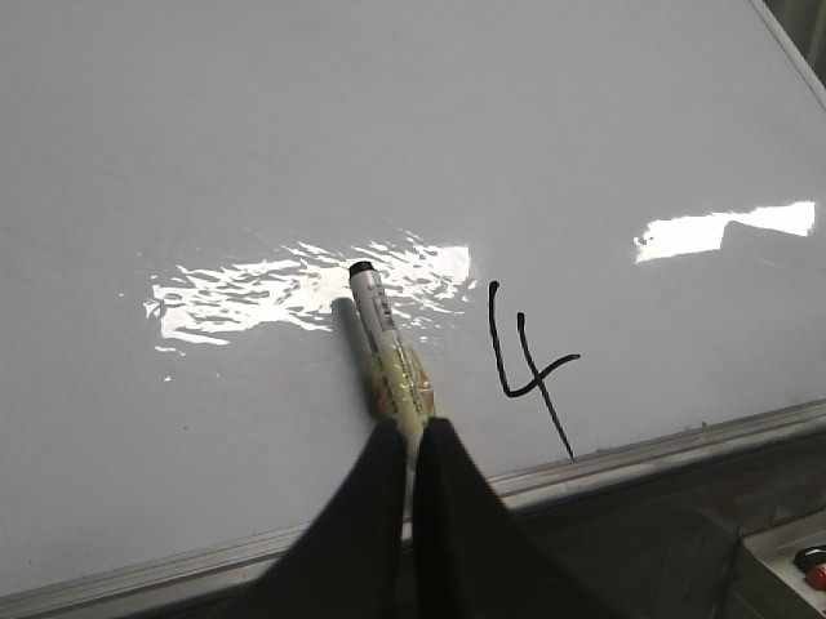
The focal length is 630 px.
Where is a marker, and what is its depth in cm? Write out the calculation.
Position in the image: (403, 390)
Edges: (370, 371), (415, 351)
Apparent size = sqrt((415 - 370)^2 + (371 - 351)^2) = 49 px
Real size: about 2.4 cm
Distance from the camera = focal length * real size / apparent size = 630 * 2.4 / 49 = 30.9 cm
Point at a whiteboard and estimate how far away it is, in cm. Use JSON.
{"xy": [614, 160], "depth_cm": 45.9}
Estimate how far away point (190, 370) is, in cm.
29.2
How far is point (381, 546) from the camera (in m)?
0.07
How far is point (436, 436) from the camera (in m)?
0.10
